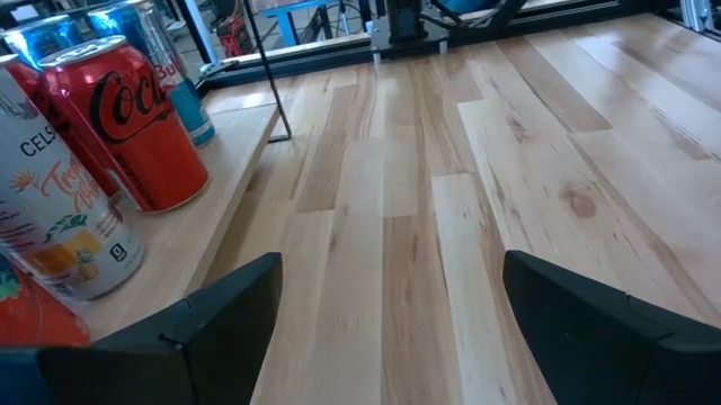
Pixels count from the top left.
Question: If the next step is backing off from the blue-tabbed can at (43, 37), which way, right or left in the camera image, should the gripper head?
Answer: right

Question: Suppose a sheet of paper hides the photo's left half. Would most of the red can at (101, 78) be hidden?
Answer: yes

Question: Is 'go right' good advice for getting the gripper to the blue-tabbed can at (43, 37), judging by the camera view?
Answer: no

